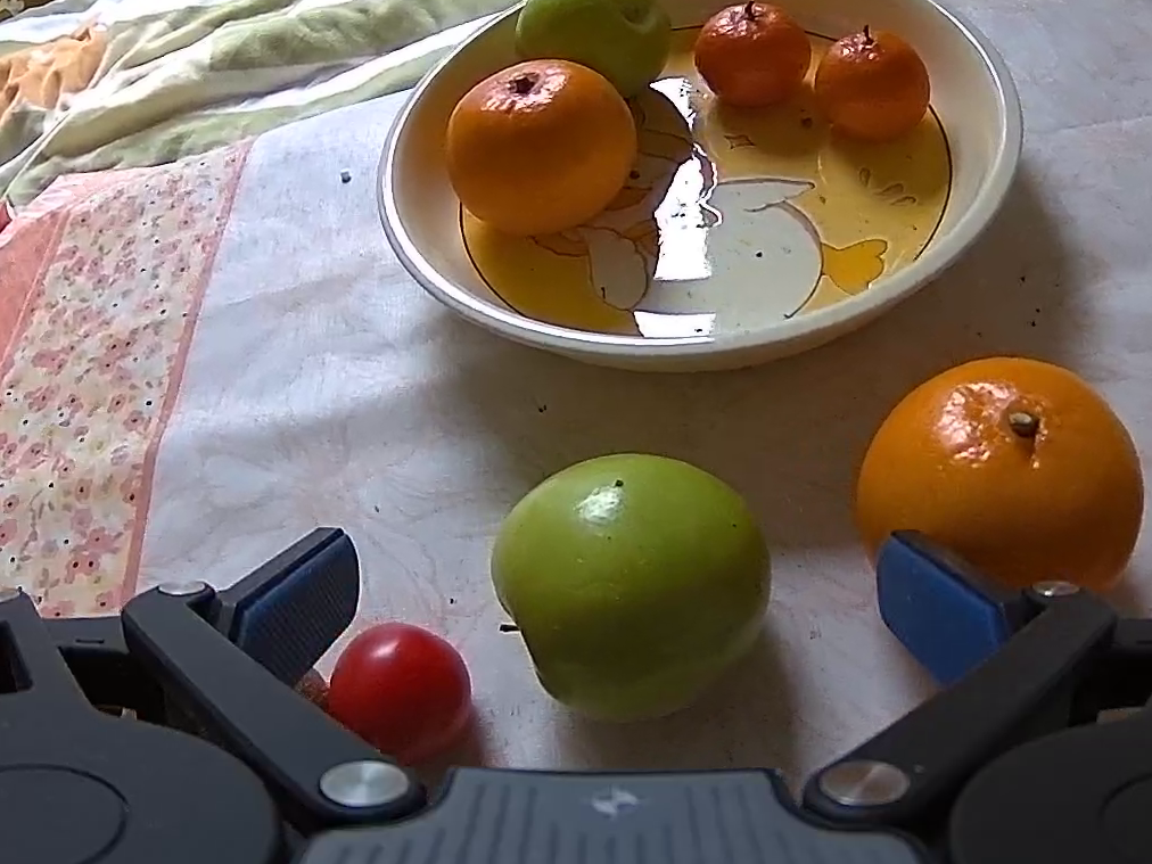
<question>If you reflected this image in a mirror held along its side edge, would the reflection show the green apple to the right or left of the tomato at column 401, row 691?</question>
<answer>Left.</answer>
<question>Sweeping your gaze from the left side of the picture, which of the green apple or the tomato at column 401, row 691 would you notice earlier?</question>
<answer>The tomato.</answer>
